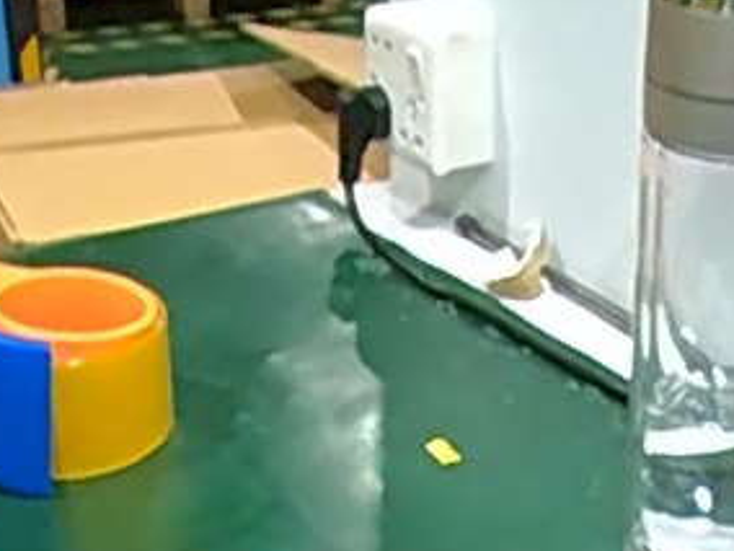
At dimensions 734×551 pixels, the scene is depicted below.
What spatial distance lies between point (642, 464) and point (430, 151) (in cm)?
32.2

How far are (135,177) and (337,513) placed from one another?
20.10 inches

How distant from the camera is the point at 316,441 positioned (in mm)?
701

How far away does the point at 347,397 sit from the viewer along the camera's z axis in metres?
0.744

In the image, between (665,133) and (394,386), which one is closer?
(665,133)

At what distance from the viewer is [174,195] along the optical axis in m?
1.094

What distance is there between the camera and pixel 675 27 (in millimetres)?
498

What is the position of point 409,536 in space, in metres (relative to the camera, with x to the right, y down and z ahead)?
(0.017, 0.106, 0.618)

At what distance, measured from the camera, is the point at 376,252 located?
35.35 inches

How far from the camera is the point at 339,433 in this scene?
707mm

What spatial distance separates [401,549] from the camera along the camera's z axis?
611 millimetres

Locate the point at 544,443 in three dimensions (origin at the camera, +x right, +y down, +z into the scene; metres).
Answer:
(0.080, 0.076, 0.691)

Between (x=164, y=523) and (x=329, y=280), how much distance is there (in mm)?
257

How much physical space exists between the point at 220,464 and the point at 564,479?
154 mm

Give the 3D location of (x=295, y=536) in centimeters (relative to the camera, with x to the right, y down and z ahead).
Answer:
(-3.0, 10.8, 62.2)

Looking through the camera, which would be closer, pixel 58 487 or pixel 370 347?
pixel 58 487

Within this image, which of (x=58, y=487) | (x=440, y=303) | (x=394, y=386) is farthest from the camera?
(x=440, y=303)

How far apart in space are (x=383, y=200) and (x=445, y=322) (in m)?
0.196

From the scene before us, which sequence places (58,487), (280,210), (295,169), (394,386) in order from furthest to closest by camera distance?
(295,169), (280,210), (394,386), (58,487)

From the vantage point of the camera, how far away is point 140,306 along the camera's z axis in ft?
2.282

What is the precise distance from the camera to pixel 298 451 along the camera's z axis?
0.692 m

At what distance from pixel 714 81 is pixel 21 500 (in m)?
0.355

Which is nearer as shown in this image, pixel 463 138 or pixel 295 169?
pixel 463 138
